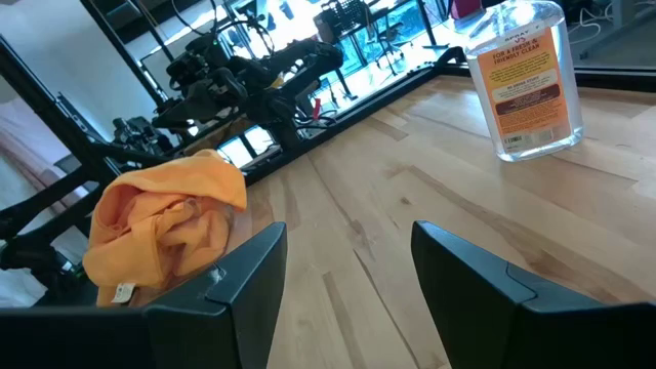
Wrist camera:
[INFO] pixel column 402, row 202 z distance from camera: 41.0 cm
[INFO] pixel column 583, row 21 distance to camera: 289.2 cm
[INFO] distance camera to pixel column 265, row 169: 75.3 cm
